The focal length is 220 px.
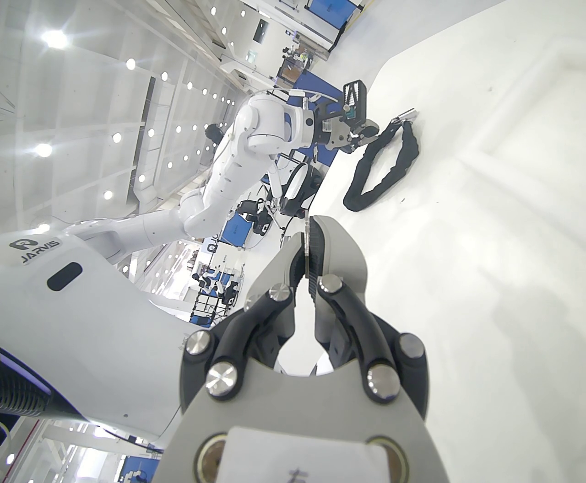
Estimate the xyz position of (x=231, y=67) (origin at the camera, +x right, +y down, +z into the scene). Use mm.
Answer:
(-1784, -4390, 5587)

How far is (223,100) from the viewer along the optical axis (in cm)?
585.8

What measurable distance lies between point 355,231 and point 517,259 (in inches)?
11.57

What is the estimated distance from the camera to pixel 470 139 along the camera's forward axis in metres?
0.313

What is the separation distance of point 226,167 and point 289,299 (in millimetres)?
429

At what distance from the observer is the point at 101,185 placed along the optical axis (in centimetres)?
380.7

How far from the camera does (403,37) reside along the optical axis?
6.964 ft

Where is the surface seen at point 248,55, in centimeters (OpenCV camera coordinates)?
(-132.9, -469.1, 554.5)

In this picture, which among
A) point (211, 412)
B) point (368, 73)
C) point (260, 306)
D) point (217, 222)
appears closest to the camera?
point (211, 412)

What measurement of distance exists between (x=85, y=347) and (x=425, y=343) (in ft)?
1.608

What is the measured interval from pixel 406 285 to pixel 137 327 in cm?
47.2

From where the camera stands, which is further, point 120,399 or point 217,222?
point 217,222

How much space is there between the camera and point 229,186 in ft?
1.598

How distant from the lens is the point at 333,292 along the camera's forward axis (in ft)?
0.273

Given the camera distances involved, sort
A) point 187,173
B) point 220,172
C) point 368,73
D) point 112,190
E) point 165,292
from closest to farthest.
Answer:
point 220,172 < point 368,73 < point 112,190 < point 165,292 < point 187,173

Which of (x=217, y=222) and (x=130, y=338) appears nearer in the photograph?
(x=130, y=338)

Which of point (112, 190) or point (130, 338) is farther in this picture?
point (112, 190)

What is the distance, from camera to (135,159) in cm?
451.9

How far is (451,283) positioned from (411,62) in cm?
58.2

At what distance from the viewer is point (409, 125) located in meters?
0.440

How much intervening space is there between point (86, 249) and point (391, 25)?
12.257ft

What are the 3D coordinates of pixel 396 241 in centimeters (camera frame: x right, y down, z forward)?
(16.4, 1.3, 36.9)

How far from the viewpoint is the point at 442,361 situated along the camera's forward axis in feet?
0.781
